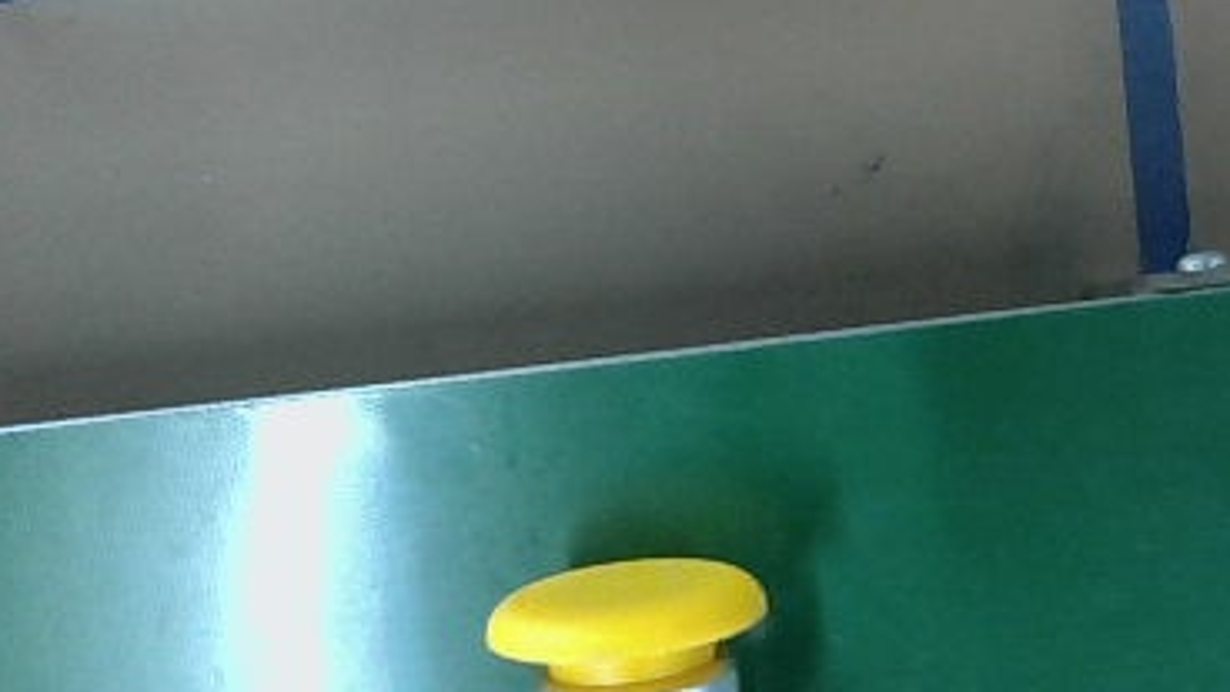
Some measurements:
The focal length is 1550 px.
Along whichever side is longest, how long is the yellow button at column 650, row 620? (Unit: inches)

Roughly 1.6 in at its longest.

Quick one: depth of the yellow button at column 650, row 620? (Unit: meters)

It's about 0.223 m away.

